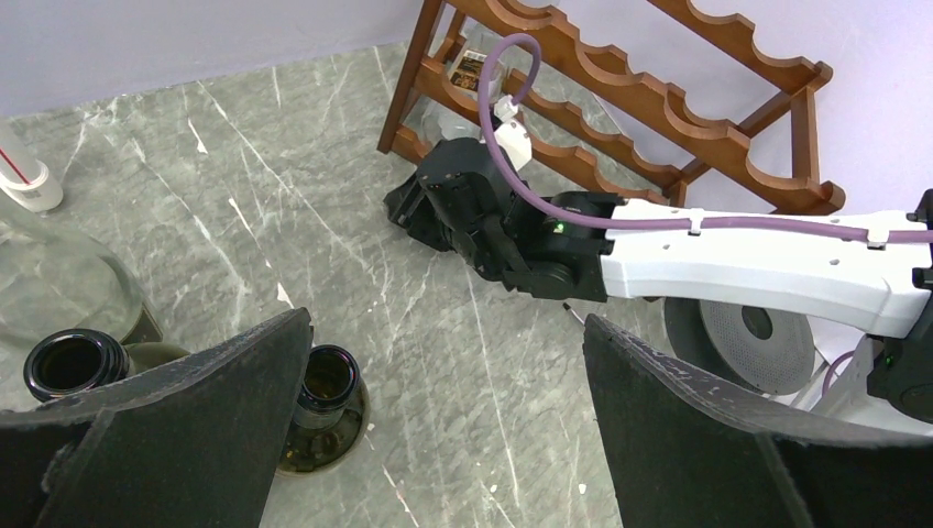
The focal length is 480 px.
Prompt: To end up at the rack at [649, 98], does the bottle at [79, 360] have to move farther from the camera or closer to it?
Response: farther

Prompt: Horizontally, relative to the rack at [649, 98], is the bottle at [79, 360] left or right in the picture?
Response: left

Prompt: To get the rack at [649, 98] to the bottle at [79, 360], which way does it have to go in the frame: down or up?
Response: down

